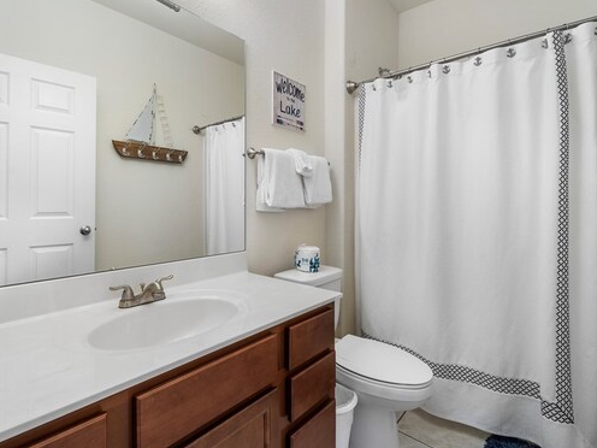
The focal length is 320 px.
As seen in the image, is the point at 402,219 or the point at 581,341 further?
the point at 402,219

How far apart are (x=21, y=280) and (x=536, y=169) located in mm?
1931

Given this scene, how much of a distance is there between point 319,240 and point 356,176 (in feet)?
1.50

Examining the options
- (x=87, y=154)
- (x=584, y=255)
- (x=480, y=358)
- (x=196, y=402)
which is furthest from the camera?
(x=480, y=358)

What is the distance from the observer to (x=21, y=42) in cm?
82

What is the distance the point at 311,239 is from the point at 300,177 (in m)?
0.41

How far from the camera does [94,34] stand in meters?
0.96

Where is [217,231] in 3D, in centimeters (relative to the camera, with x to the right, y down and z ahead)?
(-35, 3, 135)

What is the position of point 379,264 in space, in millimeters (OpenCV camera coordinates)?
(462, 228, 1874)

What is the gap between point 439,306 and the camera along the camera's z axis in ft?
5.54

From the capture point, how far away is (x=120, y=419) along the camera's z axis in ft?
1.84

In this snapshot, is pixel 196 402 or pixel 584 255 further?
pixel 584 255

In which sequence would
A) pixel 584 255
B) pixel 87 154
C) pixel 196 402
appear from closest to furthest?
pixel 196 402 → pixel 87 154 → pixel 584 255

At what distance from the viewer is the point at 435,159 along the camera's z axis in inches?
65.9

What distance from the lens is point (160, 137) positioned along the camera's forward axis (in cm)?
114

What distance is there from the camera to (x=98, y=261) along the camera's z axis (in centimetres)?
98

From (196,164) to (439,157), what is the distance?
1209 millimetres

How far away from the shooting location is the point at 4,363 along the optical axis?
598mm

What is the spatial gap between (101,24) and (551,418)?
7.33 ft

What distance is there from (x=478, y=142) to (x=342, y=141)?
698mm

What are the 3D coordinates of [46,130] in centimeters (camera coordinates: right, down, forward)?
(-71, -26, 87)

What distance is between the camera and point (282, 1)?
1.61m

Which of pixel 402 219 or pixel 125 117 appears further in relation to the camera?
pixel 402 219
